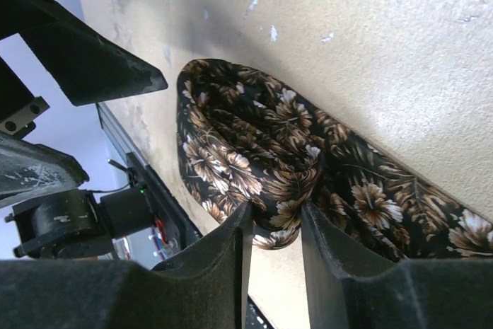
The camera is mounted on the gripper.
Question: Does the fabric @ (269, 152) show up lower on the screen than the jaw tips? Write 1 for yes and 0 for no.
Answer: 0.

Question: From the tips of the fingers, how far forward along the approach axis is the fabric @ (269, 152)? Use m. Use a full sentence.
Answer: Along the tool axis, the fabric @ (269, 152) sits beyond the tool tip by 0.015 m.

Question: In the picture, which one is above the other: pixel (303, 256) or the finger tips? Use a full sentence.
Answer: In the picture, the finger tips are above pixel (303, 256).

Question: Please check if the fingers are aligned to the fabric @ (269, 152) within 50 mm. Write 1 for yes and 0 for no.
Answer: 1

